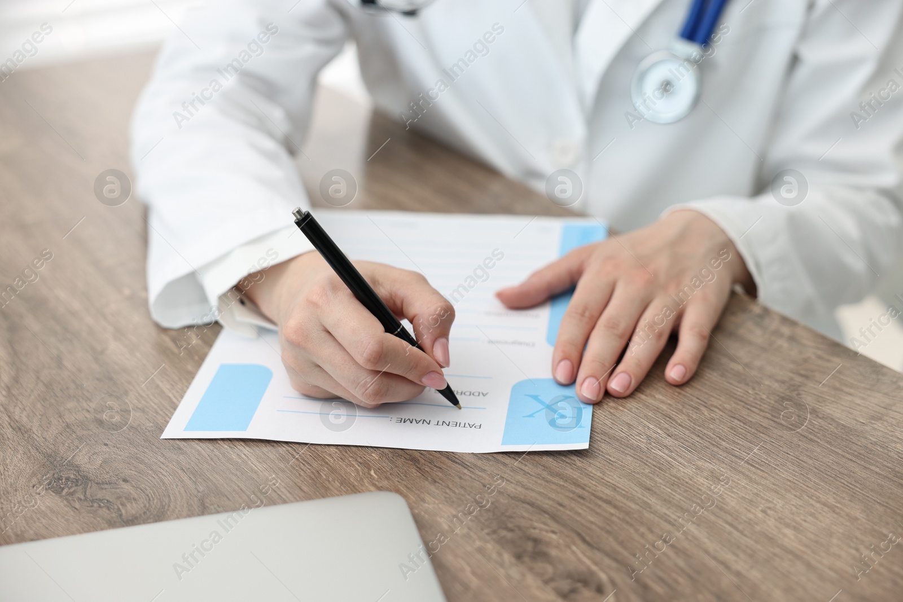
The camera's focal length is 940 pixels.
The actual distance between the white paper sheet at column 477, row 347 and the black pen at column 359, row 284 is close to 8.6 cm.
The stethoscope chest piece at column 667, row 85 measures 4.8 cm across.
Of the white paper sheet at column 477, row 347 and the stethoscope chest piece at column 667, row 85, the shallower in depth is the white paper sheet.
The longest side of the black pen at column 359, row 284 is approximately 12.3 cm.
